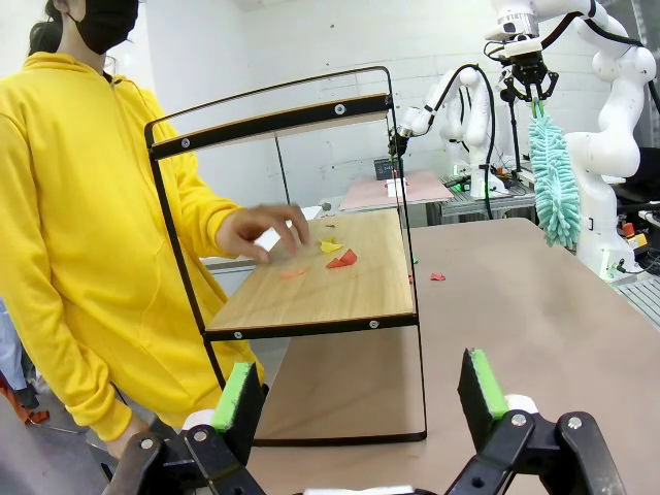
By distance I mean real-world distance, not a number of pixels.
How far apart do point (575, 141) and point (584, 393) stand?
0.736 metres

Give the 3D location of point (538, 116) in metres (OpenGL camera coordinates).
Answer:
(0.440, 0.290, -0.667)

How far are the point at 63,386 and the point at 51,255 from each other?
0.174m

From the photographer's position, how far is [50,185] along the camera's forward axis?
37.9 centimetres

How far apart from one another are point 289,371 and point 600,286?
580 mm

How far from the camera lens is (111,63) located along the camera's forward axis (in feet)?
5.414

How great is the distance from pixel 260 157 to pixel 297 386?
2895 mm

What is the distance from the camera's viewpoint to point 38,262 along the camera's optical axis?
366 millimetres

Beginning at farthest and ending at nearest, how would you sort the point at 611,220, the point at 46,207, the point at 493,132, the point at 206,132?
1. the point at 493,132
2. the point at 611,220
3. the point at 46,207
4. the point at 206,132

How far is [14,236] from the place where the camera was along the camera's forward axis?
1.092 feet

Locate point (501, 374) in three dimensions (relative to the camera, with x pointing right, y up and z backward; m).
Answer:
(0.222, -0.158, -0.433)

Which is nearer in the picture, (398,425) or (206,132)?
(206,132)

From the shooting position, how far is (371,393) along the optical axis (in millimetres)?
454

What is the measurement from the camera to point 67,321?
0.430 meters

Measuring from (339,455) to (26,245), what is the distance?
44.2 centimetres

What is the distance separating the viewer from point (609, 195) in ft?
2.531

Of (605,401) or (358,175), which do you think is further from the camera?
(358,175)

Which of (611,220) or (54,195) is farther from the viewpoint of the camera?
(611,220)

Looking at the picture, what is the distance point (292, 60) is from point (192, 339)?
3367 millimetres

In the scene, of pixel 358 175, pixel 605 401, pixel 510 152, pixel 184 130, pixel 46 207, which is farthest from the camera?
pixel 358 175

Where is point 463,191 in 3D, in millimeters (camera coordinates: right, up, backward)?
(832, 387, -2215)

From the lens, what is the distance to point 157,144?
287 mm

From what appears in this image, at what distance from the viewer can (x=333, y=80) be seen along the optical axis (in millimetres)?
3337
